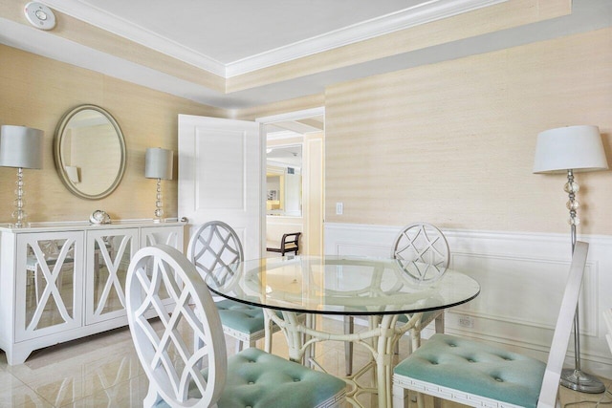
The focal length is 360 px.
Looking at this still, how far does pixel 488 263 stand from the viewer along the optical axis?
2764mm

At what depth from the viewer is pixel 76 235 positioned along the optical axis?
2.75 m

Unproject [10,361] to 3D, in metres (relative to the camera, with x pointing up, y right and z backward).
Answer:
(-1.07, -2.00, -2.42)

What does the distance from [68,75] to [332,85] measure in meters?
2.36

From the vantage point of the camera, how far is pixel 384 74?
3.25 metres

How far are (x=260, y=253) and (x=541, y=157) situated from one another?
2.95 m

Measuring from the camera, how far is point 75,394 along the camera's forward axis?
6.79 ft

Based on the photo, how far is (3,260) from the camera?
2527 mm

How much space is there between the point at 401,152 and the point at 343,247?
1.05m

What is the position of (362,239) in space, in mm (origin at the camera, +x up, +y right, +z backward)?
(-333, 536, -3369)

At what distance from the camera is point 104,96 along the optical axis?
132 inches

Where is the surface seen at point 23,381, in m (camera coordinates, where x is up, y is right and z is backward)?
(-1.10, -1.74, -2.21)

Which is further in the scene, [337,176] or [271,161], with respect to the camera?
[271,161]

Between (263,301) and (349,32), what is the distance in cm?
246

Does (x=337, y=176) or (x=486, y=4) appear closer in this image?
(x=486, y=4)

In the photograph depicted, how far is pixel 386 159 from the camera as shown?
128 inches

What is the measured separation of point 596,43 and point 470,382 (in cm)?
246

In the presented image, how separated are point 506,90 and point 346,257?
175 cm

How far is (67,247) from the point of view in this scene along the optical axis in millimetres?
2693

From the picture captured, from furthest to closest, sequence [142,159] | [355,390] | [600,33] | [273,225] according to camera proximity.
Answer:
1. [273,225]
2. [142,159]
3. [600,33]
4. [355,390]

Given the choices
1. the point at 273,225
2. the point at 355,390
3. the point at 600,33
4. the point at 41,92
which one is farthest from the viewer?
the point at 273,225

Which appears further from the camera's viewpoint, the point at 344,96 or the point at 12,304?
the point at 344,96

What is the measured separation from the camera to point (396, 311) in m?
1.34
